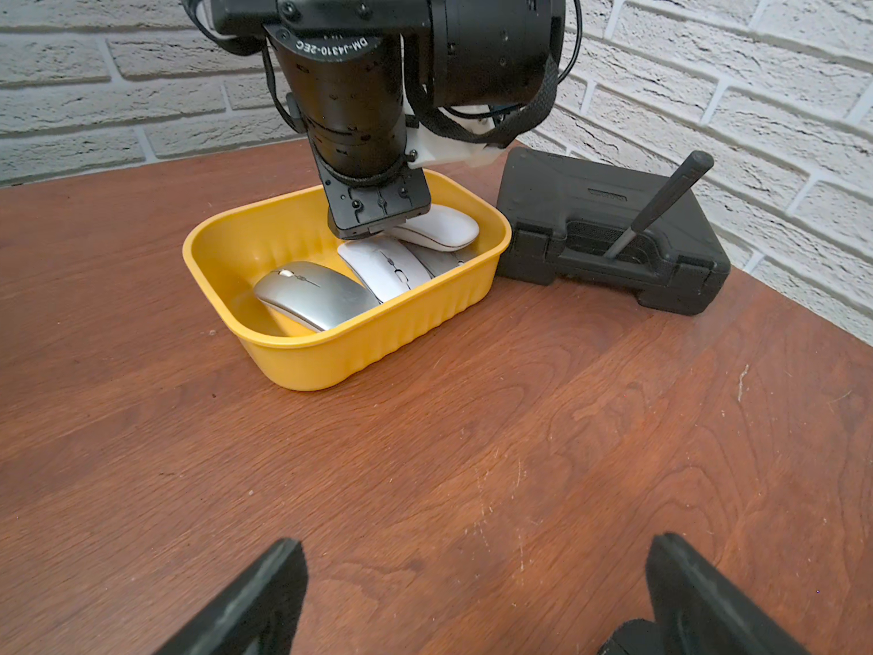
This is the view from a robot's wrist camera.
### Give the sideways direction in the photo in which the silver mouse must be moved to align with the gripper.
right

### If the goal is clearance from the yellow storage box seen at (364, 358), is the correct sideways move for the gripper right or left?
right

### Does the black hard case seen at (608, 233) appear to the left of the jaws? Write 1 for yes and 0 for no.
0

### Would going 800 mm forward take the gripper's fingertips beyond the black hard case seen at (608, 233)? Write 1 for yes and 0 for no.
1

